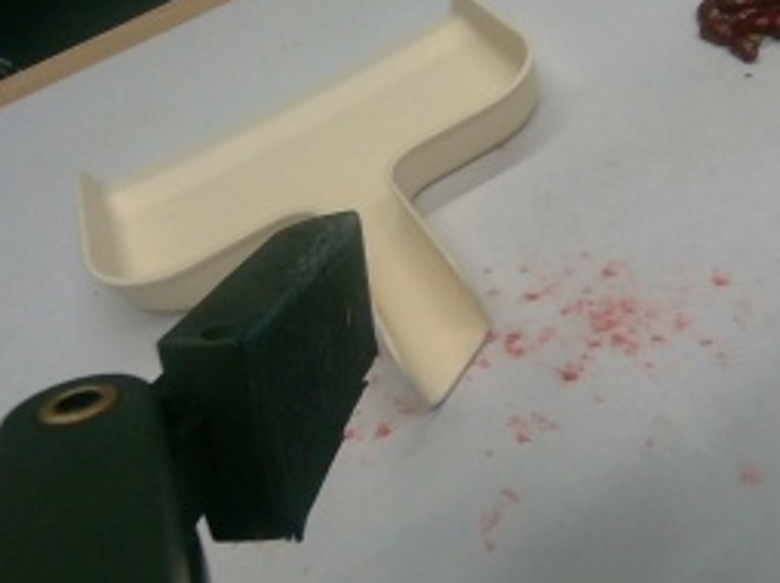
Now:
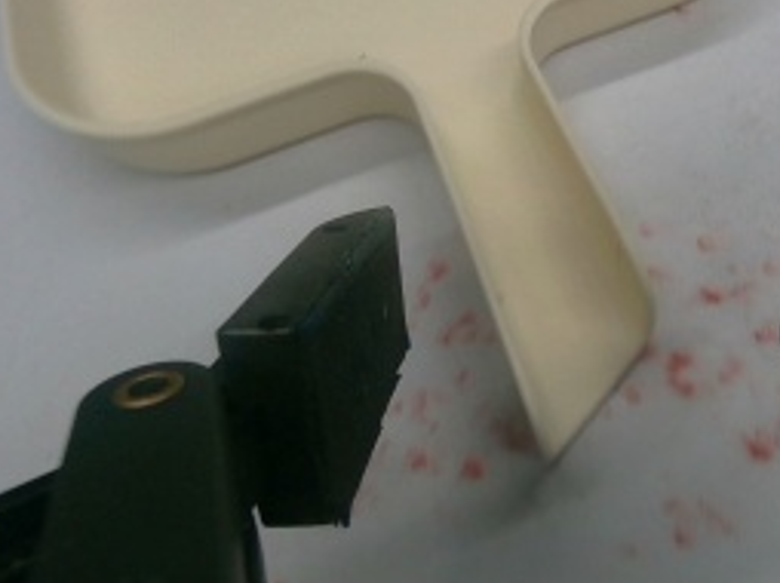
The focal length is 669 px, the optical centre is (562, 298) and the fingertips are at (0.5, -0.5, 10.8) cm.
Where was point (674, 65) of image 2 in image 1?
[499, 177]
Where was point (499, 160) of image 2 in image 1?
[393, 255]
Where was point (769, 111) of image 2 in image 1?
[561, 187]
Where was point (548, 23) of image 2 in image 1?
[410, 169]
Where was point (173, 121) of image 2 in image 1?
[177, 261]
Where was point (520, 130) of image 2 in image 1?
[403, 235]
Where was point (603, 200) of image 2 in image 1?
[450, 262]
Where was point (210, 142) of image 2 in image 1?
[201, 275]
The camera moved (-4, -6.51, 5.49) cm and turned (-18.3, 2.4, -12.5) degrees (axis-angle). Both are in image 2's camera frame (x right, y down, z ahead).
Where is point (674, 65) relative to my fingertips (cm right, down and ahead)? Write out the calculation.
Same point in image 1: (499, 177)
Lens distortion: small
With the camera's turn undone = (499, 177) rotated by (18.3, -2.4, 12.5) degrees = (518, -82)
Shift in x = 518 − 674 = -156 px
Pixels from centre = 518 − 562 = -44 px
Depth = (focal length × move right − pixels from centre × move ahead) / shift = (669 × (-4) − (-44) × 5.49) / (-156) = (-2676 − (-241.56)) / (-156) = -2434.44 / (-156) = 15.6 cm
Right of the camera = (x − centre x) × depth / focal length = (674 − 562) × 15.6 / 669 = 2.6 cm
Down from the camera = (y − centre y) × depth / focal length = (65 − 298) × 15.6 / 669 = -5.4 cm
From the fingertips = (right, down, depth) − fingertips = (2.6, -5.4, 15.6) − (0.5, -0.5, 10.8) = (2.1, -4.9, 4.8) cm
Would the fingertips close on that exact spot? no
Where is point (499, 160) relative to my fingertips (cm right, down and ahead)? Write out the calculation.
Same point in image 1: (393, 255)
Lens distortion: small
With the camera's turn undone = (393, 255) rotated by (18.3, -2.4, 12.5) degrees = (386, -16)
Shift in y = -16 − 160 = -176 px
Pixels from centre = -16 − 298 = -314 px
Depth = (focal length × move down − pixels from centre × move ahead) / shift = (669 × (-6.51) − (-314) × 5.49) / (-176) = (-4355.19 − (-1723.86)) / (-176) = -2631.33 / (-176) = 15.0 cm
Right of the camera = (x − centre x) × depth / focal length = (499 − 562) × 15.0 / 669 = -1.4 cm
Down from the camera = (y − centre y) × depth / focal length = (160 − 298) × 15.0 / 669 = -3.1 cm
From the fingertips = (right, down, depth) − fingertips = (-1.4, -3.1, 15.0) − (0.5, -0.5, 10.8) = (-1.9, -2.6, 4.2) cm
Would the fingertips close on that exact spot? no
